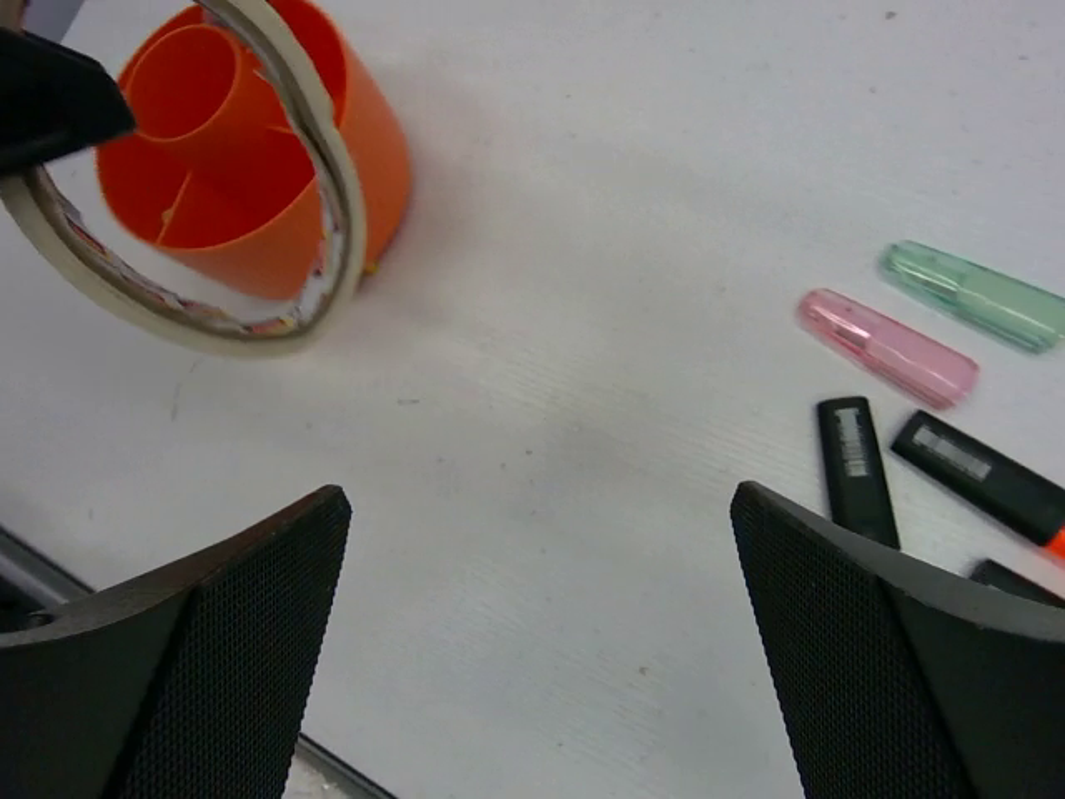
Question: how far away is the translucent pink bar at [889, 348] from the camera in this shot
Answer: 31 centimetres

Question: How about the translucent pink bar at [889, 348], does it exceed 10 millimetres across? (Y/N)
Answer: Y

